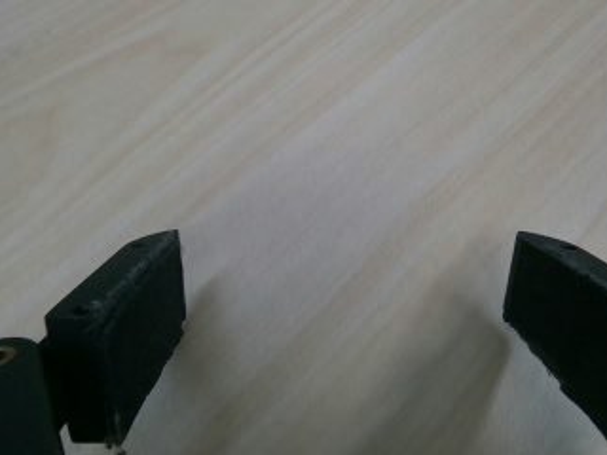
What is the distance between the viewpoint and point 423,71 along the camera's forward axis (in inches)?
5.58

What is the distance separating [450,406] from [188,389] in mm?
64

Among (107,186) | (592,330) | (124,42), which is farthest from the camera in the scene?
(124,42)

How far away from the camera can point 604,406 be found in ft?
0.221

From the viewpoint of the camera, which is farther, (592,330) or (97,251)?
(97,251)

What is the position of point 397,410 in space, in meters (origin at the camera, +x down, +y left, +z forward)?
(0.044, -0.023, 0.098)

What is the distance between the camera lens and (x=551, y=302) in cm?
7.8

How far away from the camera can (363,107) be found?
0.444 ft

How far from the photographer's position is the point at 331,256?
4.50 inches

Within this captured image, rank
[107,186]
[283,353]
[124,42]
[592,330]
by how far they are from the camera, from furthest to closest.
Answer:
[124,42] > [107,186] > [283,353] > [592,330]

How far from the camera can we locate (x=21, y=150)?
5.13 inches

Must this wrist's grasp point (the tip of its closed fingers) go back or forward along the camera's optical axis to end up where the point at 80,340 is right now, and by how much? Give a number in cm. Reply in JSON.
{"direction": "back", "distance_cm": 5.3}

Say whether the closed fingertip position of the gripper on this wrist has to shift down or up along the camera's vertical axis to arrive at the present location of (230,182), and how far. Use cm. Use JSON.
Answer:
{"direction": "up", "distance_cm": 2.1}

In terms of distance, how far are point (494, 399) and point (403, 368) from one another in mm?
23

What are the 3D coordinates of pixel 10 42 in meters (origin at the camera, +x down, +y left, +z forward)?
(-0.067, 0.107, 0.150)

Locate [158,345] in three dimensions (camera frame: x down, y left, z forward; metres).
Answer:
(0.022, 0.027, 0.078)

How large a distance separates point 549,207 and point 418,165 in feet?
0.131

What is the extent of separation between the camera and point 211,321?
0.354 feet

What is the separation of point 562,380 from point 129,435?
0.094 m

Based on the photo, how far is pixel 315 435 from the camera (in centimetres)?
9.7

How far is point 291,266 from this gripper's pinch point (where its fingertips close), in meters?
0.015

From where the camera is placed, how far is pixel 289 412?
99mm

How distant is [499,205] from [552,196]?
0.056 ft

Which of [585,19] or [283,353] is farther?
[585,19]

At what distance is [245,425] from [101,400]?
0.146 ft

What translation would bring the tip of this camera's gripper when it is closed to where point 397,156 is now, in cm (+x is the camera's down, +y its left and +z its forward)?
(-3.0, -1.8, 1.4)

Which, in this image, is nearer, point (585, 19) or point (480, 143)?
point (480, 143)
